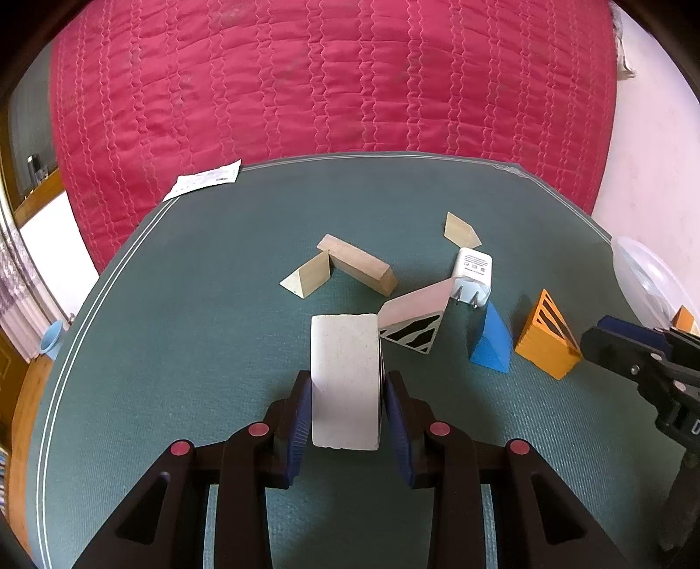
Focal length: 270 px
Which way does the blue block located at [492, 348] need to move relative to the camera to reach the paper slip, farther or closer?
Farther.
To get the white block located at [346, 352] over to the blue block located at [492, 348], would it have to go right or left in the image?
Right.
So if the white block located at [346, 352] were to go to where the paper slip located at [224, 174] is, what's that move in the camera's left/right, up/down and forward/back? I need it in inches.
Left 9.1 inches, then up 10.3 inches, then forward 11.8 inches.
